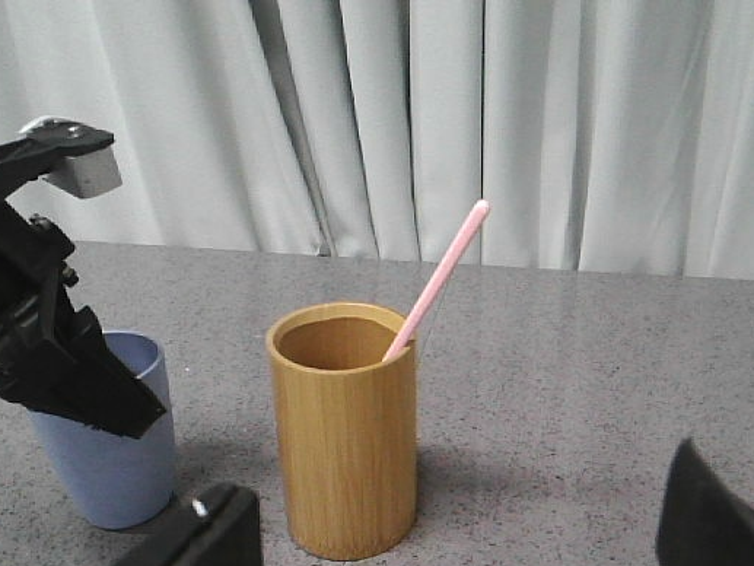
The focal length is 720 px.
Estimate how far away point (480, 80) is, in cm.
72.2
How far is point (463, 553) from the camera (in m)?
0.429
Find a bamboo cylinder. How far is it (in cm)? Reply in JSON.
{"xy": [344, 401], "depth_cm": 36.7}
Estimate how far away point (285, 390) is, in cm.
37.4
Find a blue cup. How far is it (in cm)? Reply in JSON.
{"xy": [117, 477], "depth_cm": 41.6}
